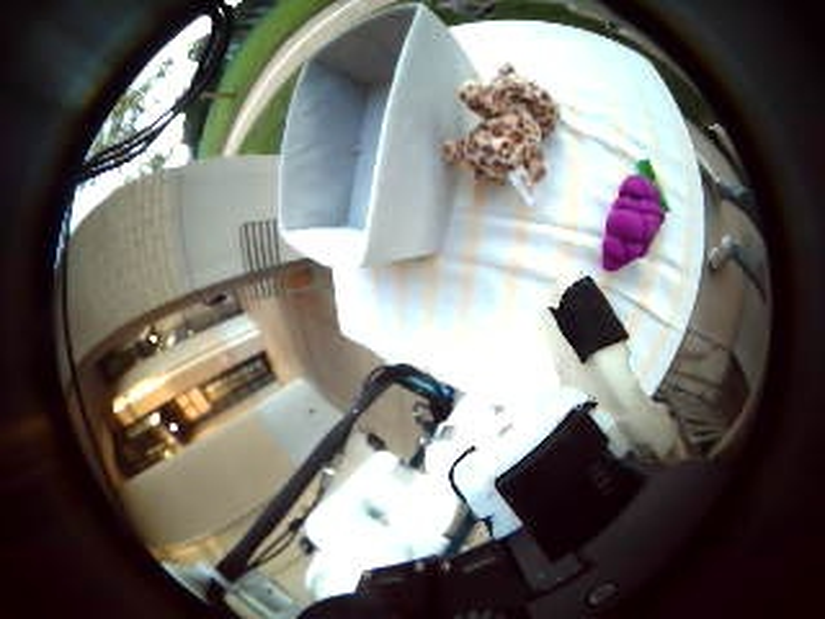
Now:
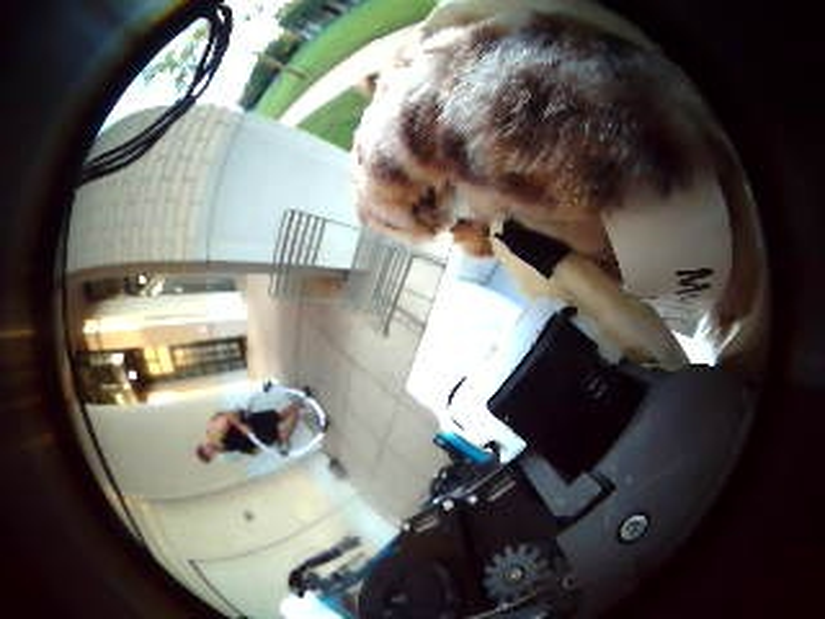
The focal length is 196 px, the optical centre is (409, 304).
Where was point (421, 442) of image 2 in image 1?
hidden
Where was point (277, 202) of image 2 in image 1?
[232, 222]
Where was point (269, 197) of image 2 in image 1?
[225, 221]
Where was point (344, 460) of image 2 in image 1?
[377, 431]
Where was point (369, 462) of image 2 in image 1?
[397, 426]
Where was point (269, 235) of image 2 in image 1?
[236, 252]
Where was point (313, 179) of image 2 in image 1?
[256, 190]
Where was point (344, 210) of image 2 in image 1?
hidden
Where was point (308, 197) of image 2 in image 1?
[257, 207]
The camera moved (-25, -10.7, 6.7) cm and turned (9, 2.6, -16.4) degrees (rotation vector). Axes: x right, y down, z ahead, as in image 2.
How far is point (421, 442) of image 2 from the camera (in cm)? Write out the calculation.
Match in image 1: hidden, so can't triangulate
Depth by eye ≈ 140.5 cm
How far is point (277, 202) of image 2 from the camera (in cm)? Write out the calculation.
Match in image 1: (232, 222)
Lens distortion: too large to triangulate
Depth by eye ≈ 86.6 cm
